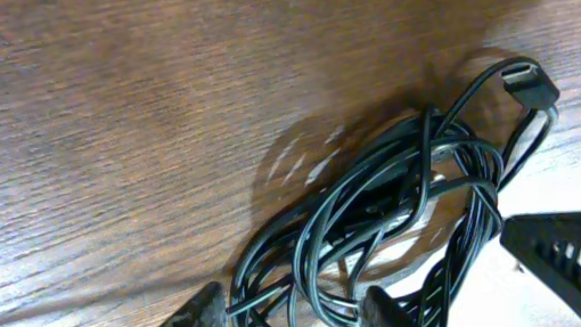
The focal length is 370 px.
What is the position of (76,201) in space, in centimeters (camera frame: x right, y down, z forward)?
(-6.5, 1.2, 11.4)

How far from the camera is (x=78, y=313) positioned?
0.128m

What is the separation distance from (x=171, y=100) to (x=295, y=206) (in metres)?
0.060

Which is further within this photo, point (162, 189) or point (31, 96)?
point (162, 189)

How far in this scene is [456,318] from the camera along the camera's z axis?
21.5 cm

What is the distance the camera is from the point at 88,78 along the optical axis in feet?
0.337

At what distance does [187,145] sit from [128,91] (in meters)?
0.023

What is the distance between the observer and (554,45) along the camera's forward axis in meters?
0.158

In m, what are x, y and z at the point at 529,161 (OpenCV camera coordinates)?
(0.121, -0.001, 0.183)

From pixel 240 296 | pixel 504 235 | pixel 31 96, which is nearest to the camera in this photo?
pixel 31 96

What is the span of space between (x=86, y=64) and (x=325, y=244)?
0.103 meters

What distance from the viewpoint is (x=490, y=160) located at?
0.167 meters

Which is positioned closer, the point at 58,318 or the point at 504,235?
the point at 58,318

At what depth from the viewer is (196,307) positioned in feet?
0.251

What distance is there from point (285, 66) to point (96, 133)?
0.060 m

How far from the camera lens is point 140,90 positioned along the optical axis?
0.356 ft

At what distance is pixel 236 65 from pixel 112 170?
5.0 cm

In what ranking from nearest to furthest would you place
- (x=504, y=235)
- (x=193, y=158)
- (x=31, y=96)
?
(x=31, y=96) < (x=193, y=158) < (x=504, y=235)

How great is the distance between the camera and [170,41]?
0.349 ft

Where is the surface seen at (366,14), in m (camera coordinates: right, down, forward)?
(0.025, -0.050, 0.123)

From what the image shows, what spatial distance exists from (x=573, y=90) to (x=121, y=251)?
211 mm

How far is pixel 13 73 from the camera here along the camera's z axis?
0.317 ft

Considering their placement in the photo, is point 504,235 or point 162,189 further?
point 504,235
